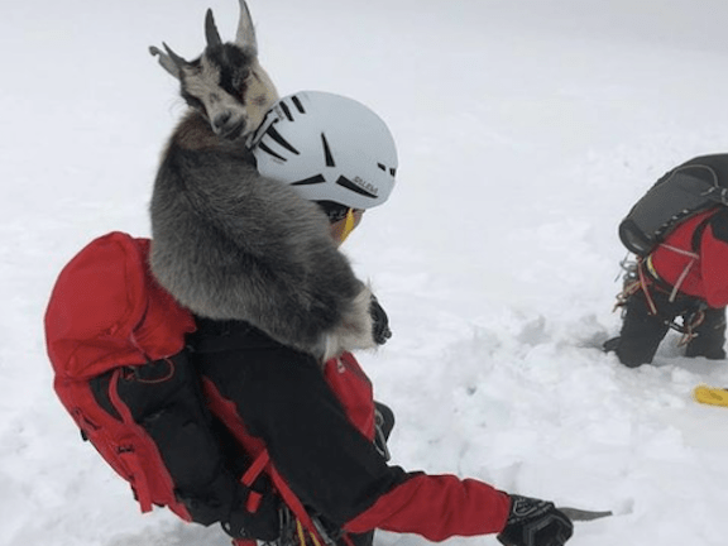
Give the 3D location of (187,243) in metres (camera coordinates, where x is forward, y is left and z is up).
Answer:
(2.12, 0.52, 0.09)

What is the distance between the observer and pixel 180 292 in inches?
84.9

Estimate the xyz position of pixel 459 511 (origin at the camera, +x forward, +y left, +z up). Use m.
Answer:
(2.42, -0.31, -0.79)

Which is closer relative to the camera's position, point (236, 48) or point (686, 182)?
point (236, 48)

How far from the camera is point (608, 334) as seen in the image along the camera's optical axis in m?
6.53

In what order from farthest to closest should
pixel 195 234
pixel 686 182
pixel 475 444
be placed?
pixel 686 182 → pixel 475 444 → pixel 195 234

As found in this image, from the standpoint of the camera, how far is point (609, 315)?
22.2 feet

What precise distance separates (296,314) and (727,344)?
550 centimetres

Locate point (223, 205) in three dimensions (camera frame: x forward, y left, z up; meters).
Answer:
(2.07, 0.41, 0.20)

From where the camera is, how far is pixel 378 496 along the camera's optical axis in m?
2.25

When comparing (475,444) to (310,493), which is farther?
(475,444)

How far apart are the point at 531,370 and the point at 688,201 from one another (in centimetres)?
171

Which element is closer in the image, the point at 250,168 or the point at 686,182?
the point at 250,168

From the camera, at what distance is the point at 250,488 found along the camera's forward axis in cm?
249

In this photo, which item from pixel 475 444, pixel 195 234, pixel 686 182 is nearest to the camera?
pixel 195 234

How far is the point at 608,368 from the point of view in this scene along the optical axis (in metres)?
5.36

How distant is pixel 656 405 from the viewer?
4.78 meters

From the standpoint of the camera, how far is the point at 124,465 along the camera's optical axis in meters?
2.43

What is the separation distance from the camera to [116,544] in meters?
3.51

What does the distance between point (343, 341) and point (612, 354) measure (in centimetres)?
412

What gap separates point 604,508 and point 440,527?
63.0 inches

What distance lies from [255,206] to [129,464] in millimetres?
1005

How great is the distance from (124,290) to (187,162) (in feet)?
1.51
